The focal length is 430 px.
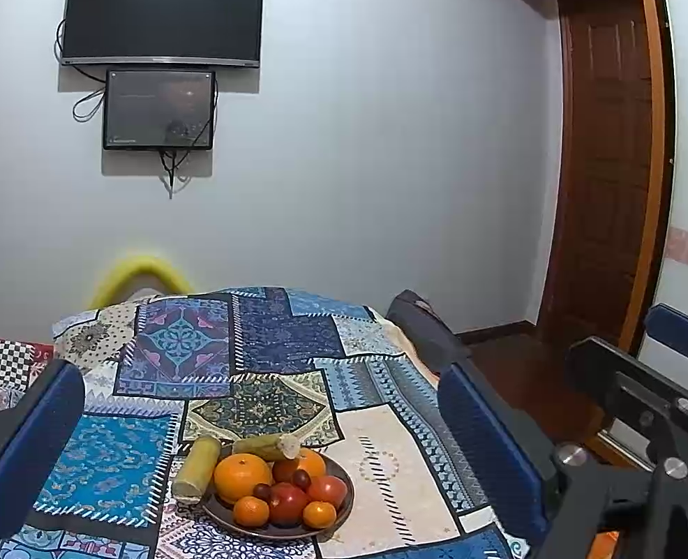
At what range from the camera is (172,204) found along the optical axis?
4.887 feet

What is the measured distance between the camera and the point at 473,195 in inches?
81.00

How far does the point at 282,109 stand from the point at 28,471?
164.5 cm

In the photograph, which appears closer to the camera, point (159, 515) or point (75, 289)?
point (159, 515)

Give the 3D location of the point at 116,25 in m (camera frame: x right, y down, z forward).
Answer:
(-0.758, -0.883, 1.142)

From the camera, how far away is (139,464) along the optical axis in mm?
474

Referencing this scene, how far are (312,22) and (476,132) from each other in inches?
37.65

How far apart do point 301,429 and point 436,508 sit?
0.249 meters

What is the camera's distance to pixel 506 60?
6.349ft

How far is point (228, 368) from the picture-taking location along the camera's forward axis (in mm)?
739

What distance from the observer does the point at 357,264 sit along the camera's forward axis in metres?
1.894

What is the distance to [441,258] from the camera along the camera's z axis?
208.6 centimetres

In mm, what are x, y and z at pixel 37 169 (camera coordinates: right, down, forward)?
(-1102, -387, 1229)

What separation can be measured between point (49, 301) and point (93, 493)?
130.7 cm

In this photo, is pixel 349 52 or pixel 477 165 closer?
pixel 349 52

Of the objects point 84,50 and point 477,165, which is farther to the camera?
point 477,165

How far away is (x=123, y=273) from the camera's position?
1472 mm
